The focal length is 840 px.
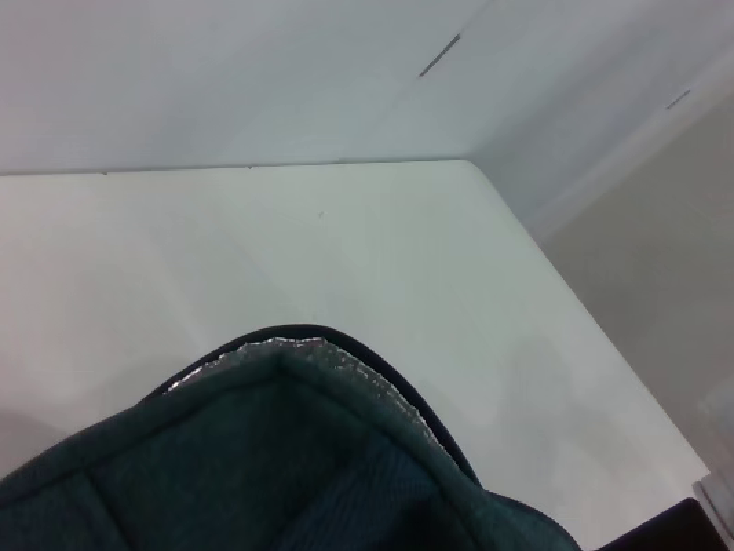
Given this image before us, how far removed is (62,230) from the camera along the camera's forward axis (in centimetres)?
44.9

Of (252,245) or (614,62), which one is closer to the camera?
(252,245)

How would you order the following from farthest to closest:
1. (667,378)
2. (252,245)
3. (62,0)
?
1. (667,378)
2. (252,245)
3. (62,0)

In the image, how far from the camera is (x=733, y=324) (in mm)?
1416

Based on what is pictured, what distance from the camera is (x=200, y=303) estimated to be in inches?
19.23

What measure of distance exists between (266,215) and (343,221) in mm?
83

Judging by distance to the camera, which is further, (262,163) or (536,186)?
(536,186)

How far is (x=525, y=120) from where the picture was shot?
88.5cm

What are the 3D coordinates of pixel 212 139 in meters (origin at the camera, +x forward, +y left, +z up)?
(0.537, 0.099, 0.087)

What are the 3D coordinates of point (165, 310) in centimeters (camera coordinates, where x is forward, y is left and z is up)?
(46.7, 11.2, -2.0)

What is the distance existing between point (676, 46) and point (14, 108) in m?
0.777

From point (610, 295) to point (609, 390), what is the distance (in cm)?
73.5

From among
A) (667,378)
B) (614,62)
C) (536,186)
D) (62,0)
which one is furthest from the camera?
(667,378)

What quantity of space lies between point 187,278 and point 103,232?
0.181 feet

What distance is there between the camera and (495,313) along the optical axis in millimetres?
729

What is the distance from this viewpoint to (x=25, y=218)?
1.432 feet

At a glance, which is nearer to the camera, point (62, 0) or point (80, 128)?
point (62, 0)

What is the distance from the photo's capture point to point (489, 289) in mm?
750

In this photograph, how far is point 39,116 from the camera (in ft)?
1.368

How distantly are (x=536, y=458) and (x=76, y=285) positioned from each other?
1.213 ft

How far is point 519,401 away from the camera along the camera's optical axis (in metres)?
0.671

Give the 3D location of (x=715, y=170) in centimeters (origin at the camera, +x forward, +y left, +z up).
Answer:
(138.6, -56.7, 17.2)

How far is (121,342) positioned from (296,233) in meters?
0.191
